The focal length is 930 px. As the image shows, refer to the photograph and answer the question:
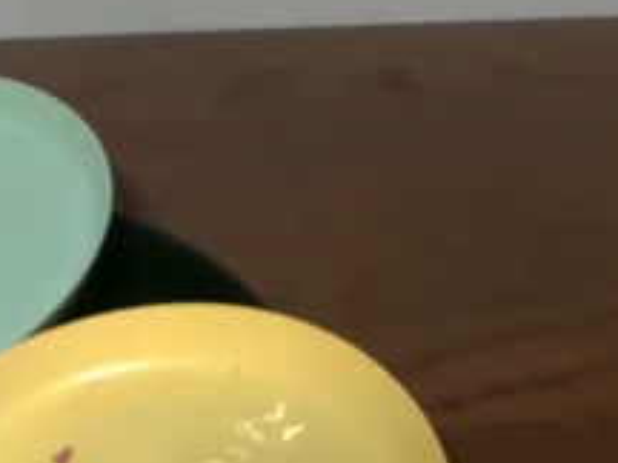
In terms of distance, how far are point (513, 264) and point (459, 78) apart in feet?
0.568

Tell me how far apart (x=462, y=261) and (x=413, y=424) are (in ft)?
0.457

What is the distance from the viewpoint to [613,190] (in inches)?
17.49

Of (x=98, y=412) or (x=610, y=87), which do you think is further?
(x=610, y=87)

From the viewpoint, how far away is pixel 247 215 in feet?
1.392

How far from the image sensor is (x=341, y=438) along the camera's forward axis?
28.2cm

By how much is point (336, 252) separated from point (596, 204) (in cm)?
12.4

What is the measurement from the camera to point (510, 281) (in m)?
0.388

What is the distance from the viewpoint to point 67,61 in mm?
555

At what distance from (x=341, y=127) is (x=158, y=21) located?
0.168m

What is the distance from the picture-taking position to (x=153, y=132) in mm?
486

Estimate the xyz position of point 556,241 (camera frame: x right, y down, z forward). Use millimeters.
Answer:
(105, 3, 410)

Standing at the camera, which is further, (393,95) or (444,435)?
(393,95)

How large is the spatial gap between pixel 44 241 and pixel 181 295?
6.2 cm

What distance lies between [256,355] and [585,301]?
0.146 metres

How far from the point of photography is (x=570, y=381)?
13.50 inches

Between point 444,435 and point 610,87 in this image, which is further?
point 610,87

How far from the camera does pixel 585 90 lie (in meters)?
0.527

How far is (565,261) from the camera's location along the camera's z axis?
0.399m

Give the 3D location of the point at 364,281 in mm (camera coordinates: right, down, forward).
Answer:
(22, 20, 387)

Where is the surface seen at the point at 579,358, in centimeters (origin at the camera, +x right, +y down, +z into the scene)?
(9.8, 4.6, 35.2)
